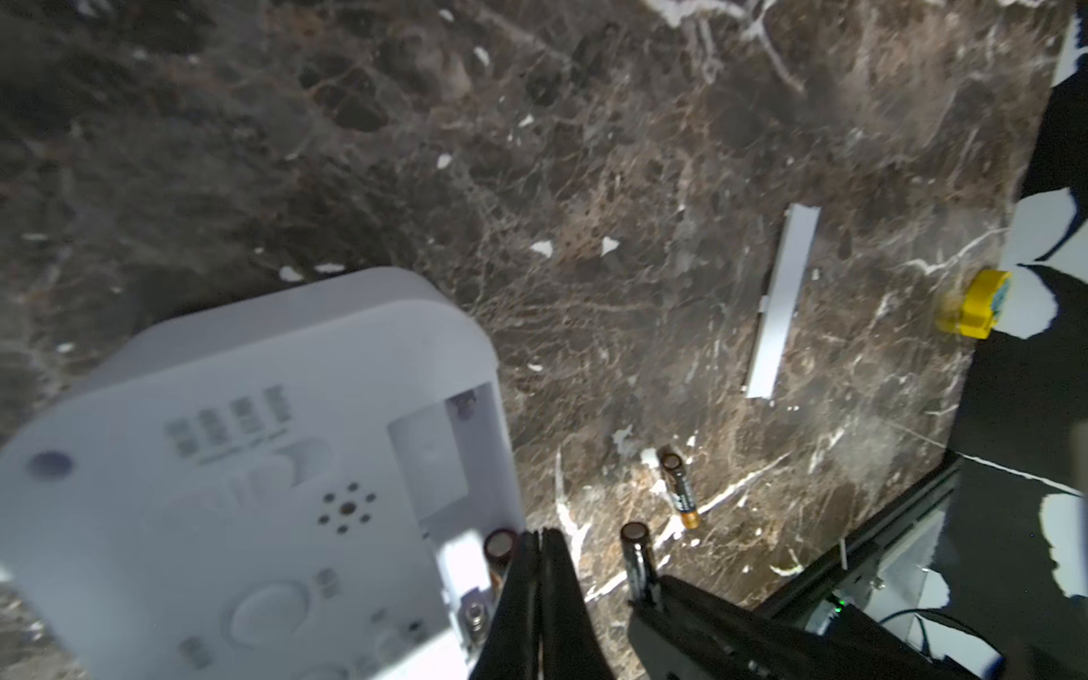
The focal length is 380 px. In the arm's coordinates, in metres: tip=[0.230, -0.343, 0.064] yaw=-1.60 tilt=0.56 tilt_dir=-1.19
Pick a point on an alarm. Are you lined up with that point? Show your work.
Alarm: pixel (264, 471)
Spot straight below the gripper: (467, 452)
Gap right in the picture: about -0.051 m
Gap up in the picture: about 0.036 m, after correcting for the viewing angle (in raw pixels, the point is below the landing spot)
Picture right, in the arm's axes = (cos(yaw), sin(yaw)) = (cos(-1.60), sin(-1.60)) = (-0.029, -1.000)
Picture up, in the arm's axes = (-sin(yaw), cos(yaw)) = (1.000, -0.029)
Move = gap right * picture right + gap up * picture up = -0.051 * (-0.029, -1.000) + 0.036 * (1.000, -0.029) = (0.037, 0.050) m
New position = tip + move = (0.230, -0.343) + (0.037, 0.050) = (0.267, -0.293) m
Length of the move = sqrt(0.037^2 + 0.050^2) = 0.062 m
Lined up (within 0.02 m)? 0.062 >= 0.02, so no
